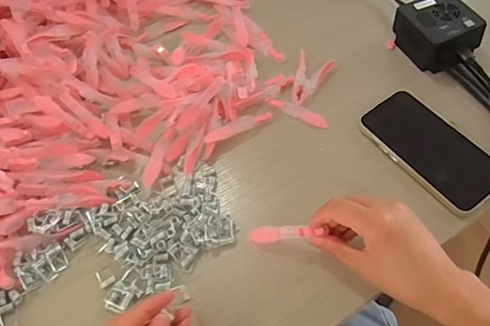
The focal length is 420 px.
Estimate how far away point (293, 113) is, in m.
0.469
